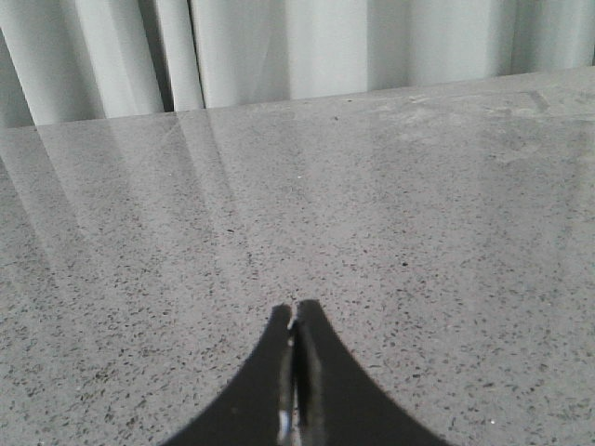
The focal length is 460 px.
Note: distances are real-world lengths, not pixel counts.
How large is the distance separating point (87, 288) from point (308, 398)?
238mm

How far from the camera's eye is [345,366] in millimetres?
82

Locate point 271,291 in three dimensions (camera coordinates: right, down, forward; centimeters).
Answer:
(-1.3, 4.5, 26.2)

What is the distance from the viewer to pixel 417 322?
227 millimetres

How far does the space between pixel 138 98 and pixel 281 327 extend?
618mm

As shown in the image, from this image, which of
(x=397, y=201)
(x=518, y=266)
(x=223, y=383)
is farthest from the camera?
(x=397, y=201)

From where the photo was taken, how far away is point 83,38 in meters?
0.631

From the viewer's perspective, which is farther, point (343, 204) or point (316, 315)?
point (343, 204)

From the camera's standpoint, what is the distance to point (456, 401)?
18.6cm

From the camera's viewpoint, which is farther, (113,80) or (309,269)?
(113,80)

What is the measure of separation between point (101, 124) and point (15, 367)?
1.507ft

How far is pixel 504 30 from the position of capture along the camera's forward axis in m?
0.594

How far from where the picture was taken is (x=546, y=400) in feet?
0.596

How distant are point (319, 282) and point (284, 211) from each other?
3.70 inches

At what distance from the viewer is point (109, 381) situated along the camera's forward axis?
0.709 ft

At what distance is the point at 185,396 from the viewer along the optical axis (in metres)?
0.204

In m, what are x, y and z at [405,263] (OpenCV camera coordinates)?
(0.066, 0.030, 0.271)

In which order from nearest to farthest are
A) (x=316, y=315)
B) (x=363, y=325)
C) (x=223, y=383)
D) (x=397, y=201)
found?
(x=316, y=315) → (x=223, y=383) → (x=363, y=325) → (x=397, y=201)

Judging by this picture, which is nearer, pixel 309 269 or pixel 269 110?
pixel 309 269

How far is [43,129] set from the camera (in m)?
0.637

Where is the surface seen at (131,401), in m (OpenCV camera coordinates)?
(-0.072, 0.084, 0.204)

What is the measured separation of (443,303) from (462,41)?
1.553ft

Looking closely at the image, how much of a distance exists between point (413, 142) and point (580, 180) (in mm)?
149
